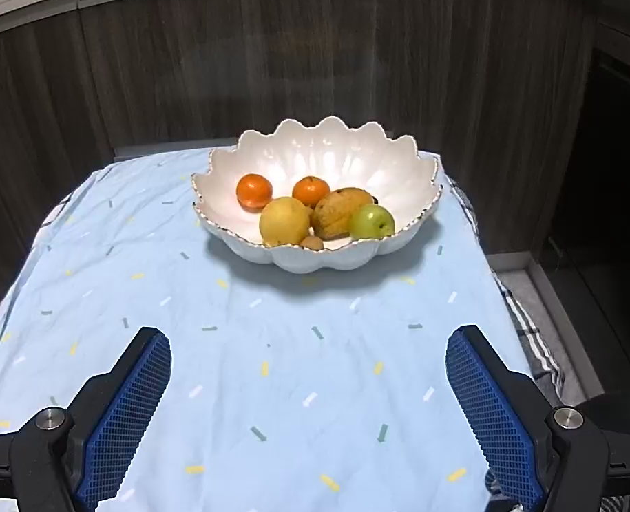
depth at pixel (609,47)	56.8 cm.
depth at pixel (172,111)	75.4 cm.
depth at pixel (124,401)	8.4 cm.
depth at pixel (589,366)	76.1 cm.
